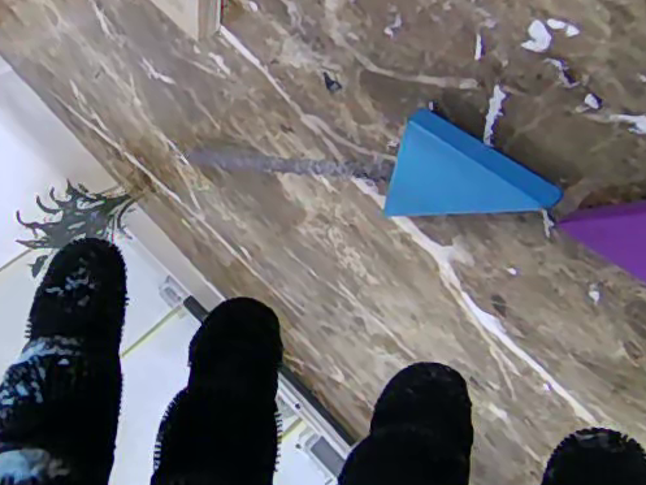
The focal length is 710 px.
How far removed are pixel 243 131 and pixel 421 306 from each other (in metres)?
0.10

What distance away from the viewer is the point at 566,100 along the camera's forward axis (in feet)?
0.63

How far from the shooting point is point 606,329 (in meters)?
0.24

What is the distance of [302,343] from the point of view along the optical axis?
0.42 metres

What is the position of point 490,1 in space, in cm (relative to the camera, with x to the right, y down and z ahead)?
(3.9, -5.9, 18.8)

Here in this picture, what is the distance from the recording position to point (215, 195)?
38.4 centimetres

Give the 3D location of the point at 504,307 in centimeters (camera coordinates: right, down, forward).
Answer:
(5.8, 2.1, 26.3)

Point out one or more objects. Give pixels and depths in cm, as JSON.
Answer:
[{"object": "small blue triangle", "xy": [465, 177], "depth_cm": 22.3}]

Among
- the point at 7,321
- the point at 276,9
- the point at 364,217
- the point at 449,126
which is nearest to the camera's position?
the point at 449,126

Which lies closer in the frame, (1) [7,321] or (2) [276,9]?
(2) [276,9]

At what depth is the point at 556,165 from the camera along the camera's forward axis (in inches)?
8.17

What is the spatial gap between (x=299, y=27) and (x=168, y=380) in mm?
292

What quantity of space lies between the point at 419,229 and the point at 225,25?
10.7 centimetres

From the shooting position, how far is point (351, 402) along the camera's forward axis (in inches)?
16.47

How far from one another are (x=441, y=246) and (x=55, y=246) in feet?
1.06

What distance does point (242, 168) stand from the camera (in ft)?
1.12

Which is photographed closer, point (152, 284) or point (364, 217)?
point (364, 217)

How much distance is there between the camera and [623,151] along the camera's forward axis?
0.19 metres
